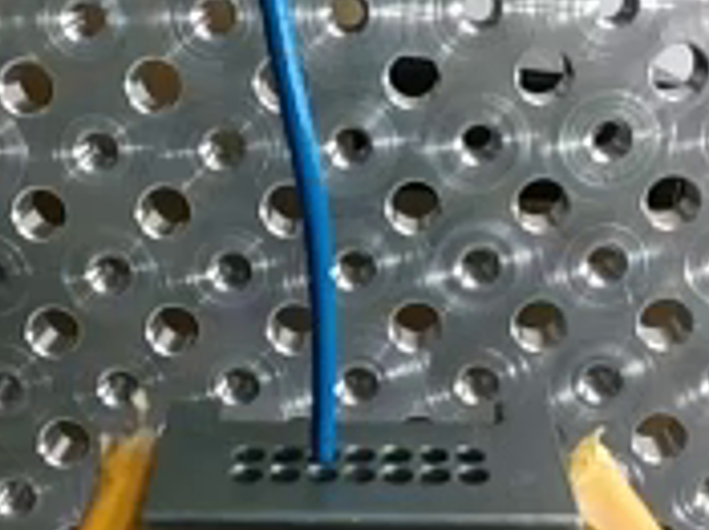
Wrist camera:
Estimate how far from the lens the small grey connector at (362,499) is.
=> 0.114 meters.
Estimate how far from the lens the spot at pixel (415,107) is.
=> 0.189 meters.
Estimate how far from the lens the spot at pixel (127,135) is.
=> 0.192 meters.
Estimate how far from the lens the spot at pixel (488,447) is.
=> 0.122 meters.
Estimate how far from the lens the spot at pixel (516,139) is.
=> 0.190 meters.
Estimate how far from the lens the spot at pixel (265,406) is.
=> 0.204 meters.
